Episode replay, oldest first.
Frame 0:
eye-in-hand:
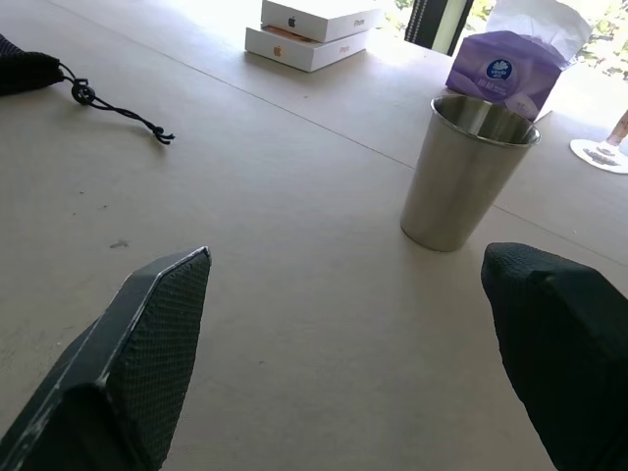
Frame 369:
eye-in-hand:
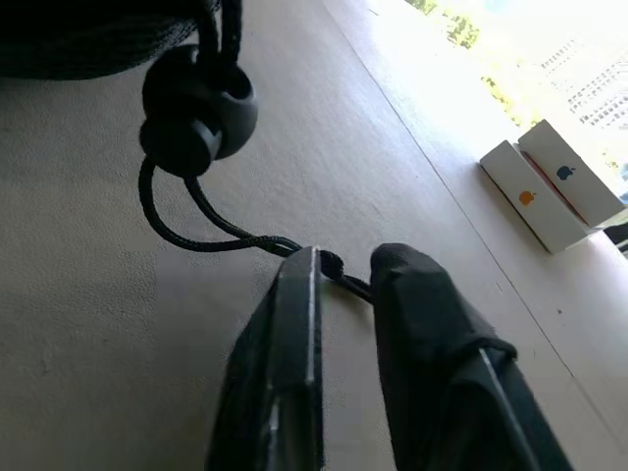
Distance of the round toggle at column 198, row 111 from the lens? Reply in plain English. It's roughly 70 millimeters from the lens.
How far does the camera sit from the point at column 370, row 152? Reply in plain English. Its depth is about 192 millimeters.
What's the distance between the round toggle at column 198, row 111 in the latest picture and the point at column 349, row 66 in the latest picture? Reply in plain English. Around 205 millimeters, point to point.
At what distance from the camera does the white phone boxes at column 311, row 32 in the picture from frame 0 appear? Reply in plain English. The white phone boxes at column 311, row 32 in the picture from frame 0 sits about 445 millimeters away.
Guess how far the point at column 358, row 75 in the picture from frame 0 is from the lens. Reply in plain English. I'd say 471 millimeters.
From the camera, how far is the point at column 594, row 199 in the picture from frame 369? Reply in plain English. Its depth is about 285 millimeters.
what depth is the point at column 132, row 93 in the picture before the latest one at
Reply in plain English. Its depth is about 328 millimeters.
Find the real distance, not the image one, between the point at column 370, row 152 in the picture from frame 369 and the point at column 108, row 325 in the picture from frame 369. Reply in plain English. Just about 146 millimeters.
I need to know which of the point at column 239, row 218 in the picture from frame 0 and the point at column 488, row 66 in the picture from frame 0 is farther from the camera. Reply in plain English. The point at column 488, row 66 in the picture from frame 0 is further away.
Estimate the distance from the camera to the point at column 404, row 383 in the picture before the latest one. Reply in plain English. 159 millimeters, roughly.
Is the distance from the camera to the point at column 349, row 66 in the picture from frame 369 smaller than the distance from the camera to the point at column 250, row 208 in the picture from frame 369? No.
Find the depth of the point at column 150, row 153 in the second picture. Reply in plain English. It's 79 millimeters away.
